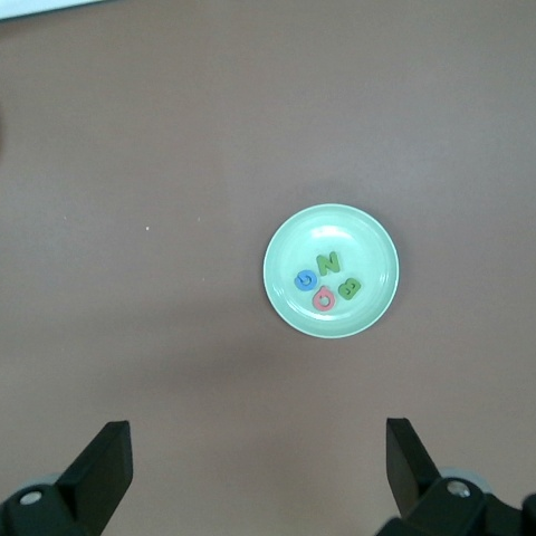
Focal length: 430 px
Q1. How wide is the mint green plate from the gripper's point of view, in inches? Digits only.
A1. 7.8

